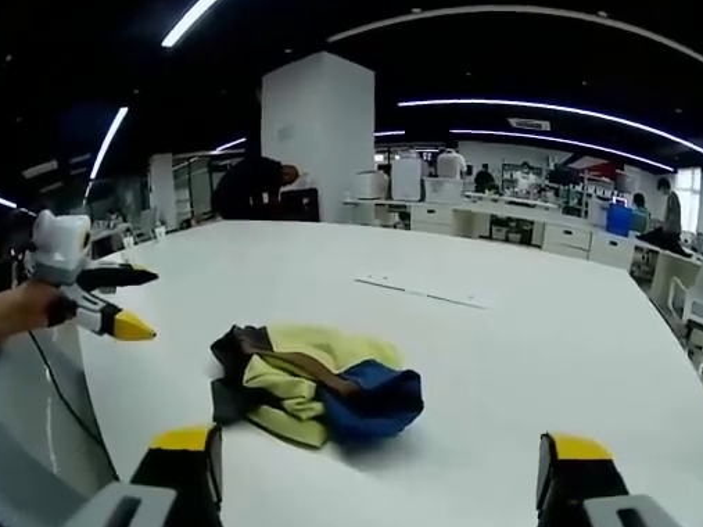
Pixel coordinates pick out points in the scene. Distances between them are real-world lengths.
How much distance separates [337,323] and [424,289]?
0.726ft

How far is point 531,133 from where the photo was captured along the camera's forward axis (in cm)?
492.0

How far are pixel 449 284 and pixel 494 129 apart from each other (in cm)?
617.6

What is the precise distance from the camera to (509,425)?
0.231 metres

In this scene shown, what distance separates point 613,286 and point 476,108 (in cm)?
579.4

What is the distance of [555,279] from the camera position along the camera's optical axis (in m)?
0.634

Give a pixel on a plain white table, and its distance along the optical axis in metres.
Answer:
(499, 358), 0.345 metres

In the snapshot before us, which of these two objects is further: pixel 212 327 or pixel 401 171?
pixel 401 171

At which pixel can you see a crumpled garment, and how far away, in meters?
(316, 386), 0.265 meters

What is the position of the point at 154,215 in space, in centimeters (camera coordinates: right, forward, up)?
(-378.0, 464.5, 102.7)

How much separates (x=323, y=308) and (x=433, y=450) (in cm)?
34.1

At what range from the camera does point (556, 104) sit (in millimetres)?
3383

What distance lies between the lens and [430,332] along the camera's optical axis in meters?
0.428

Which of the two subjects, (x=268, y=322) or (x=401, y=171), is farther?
(x=401, y=171)

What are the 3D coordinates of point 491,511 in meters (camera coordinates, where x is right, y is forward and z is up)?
(0.105, 0.144, -0.188)

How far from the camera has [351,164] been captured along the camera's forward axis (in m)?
3.329

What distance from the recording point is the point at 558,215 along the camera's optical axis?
7.668 feet

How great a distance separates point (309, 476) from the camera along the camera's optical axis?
198 mm

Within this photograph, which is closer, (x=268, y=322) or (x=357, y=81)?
(x=268, y=322)
